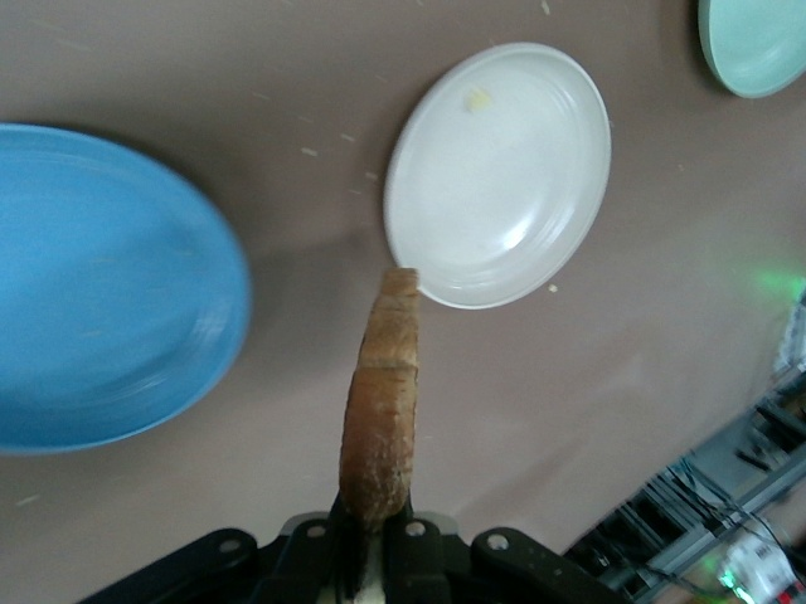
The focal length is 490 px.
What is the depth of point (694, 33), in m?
0.413
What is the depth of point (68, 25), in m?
0.237
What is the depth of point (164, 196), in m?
0.278
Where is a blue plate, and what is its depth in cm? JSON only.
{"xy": [124, 282], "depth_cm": 29.7}
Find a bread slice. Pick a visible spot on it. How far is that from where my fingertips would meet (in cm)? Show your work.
Where the fingertips would meet: pixel (376, 491), depth ≈ 16.4 cm
Bread slice: pixel (382, 402), depth ≈ 13.0 cm
Ahead = object depth − fingertip depth = 13.0 − 16.4 = -3.4 cm
Right of the fingertips ≈ 0.4 cm
Down from the fingertips ≈ -3.7 cm
Total distance = √(ahead² + right² + down²) = √((-3.4)² + 0.4² + (-3.7)²) = 5.0 cm
